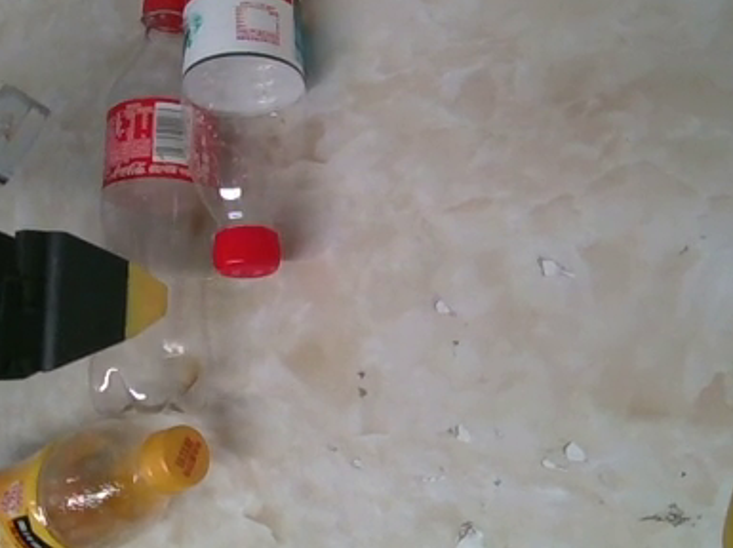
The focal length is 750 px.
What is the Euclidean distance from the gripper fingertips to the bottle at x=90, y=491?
From the fingertips, the distance to the bottle at x=90, y=491 comes to 319 mm.

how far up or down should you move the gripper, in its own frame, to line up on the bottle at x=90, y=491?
For the arm to point straight at the bottle at x=90, y=491, its up/down shift in the tool frame is 206 mm down.

